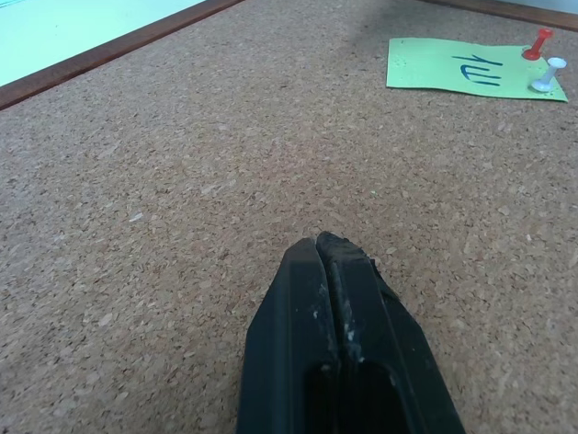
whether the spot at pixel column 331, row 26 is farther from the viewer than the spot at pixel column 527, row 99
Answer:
yes
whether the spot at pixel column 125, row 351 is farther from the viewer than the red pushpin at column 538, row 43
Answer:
no
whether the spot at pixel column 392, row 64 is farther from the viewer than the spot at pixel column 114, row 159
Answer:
yes
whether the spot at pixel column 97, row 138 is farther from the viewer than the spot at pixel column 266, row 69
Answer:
no
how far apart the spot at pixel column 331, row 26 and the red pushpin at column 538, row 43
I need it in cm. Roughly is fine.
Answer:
roughly 11cm
